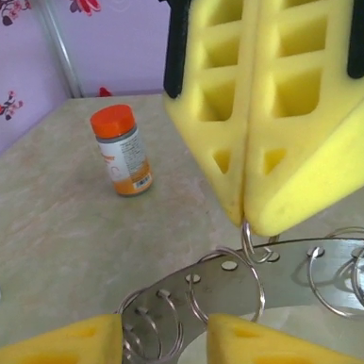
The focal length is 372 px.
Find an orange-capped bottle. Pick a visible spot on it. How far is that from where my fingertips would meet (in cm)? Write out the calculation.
Where the fingertips would meet: pixel (163, 308), depth ≈ 9.5 cm
Orange-capped bottle: pixel (123, 151), depth ≈ 44.5 cm
Forward = object depth - fingertip depth = 44.5 - 9.5 = 35.0 cm
Right of the fingertips ≈ -4.5 cm
Down from the fingertips ≈ -8.0 cm
Distance = sqrt(forward^2 + right^2 + down^2) = sqrt(35.0^2 + (-4.5)^2 + (-8.0)^2) = 36.2 cm
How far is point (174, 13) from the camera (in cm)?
9.8
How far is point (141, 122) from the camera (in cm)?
66.2
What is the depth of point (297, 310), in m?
0.306
